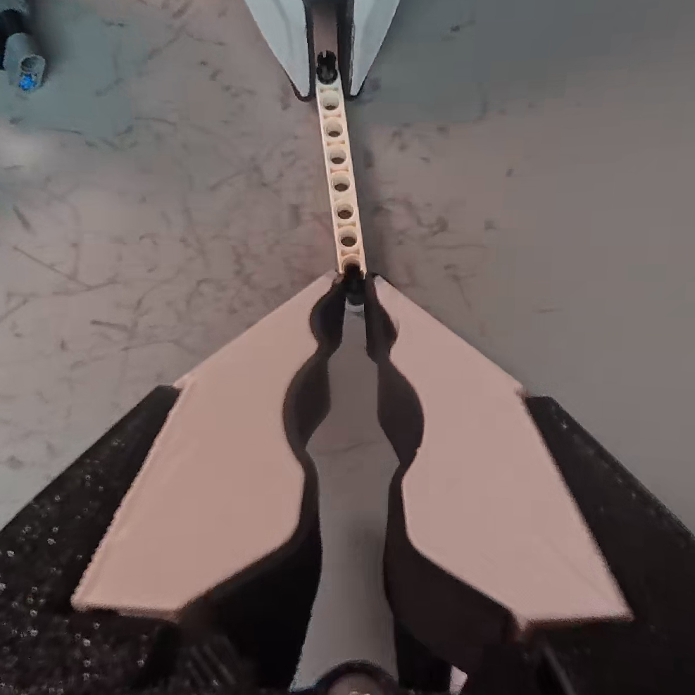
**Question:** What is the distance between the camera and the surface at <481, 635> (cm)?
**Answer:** 6.6 centimetres

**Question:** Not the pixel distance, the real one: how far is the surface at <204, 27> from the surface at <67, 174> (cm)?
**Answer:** 6.1 centimetres

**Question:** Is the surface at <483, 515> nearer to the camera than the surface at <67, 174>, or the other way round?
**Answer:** the surface at <483, 515>

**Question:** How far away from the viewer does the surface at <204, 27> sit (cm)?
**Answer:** 17.4 centimetres

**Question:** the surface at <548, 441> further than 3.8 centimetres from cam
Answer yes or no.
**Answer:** yes

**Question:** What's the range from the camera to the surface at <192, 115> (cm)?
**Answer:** 17.2 centimetres

